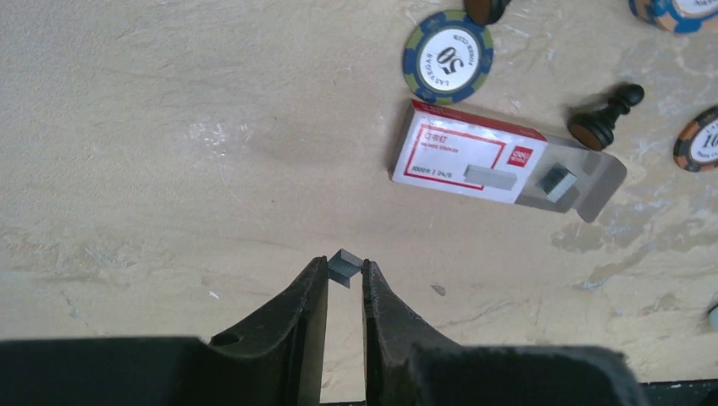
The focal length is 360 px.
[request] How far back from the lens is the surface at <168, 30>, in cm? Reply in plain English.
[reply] The camera is 14.5 cm from the surface at <168, 30>.
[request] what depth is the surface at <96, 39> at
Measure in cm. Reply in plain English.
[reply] About 14.4 cm from the camera.
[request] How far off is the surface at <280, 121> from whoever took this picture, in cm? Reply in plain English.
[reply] I'd estimate 17.0 cm.
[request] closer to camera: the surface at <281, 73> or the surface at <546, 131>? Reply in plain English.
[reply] The surface at <281, 73> is nearer the lens.
